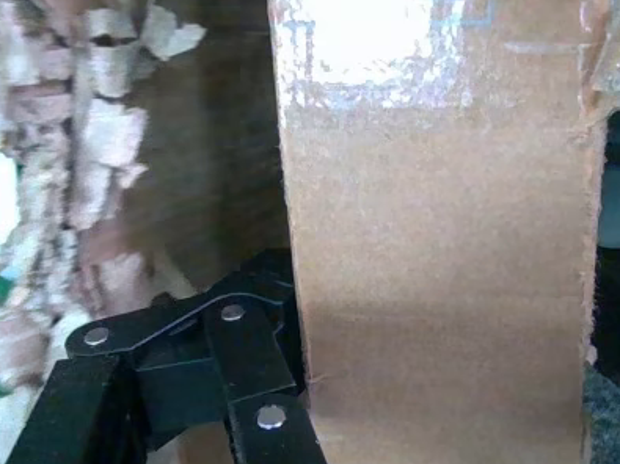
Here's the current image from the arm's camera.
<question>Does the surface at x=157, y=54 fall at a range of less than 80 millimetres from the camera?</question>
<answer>No.</answer>
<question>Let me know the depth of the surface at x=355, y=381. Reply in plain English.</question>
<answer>131 millimetres or so.</answer>
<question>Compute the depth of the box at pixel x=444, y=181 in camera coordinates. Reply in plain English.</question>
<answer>The depth is 114 millimetres.</answer>
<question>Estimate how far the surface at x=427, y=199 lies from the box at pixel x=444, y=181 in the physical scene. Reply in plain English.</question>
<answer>Roughly 5 millimetres in a straight line.</answer>
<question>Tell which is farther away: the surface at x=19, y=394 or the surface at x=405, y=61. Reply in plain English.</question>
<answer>My answer is the surface at x=19, y=394.</answer>
